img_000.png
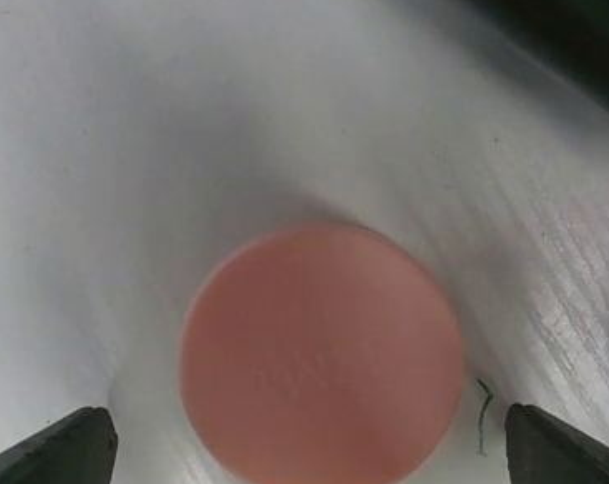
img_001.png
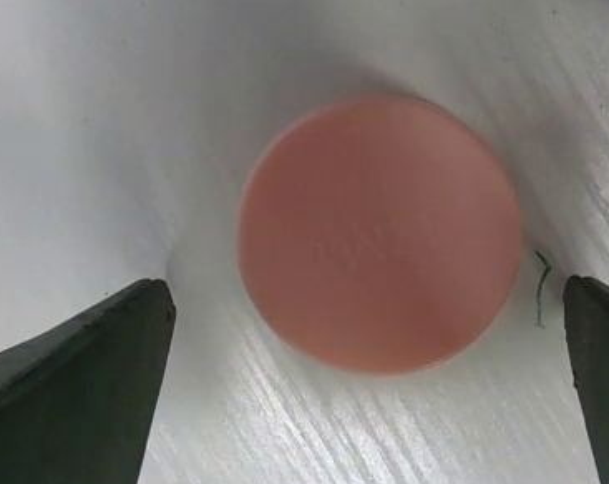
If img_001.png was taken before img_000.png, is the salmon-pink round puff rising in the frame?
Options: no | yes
no
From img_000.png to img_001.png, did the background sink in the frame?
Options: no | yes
no
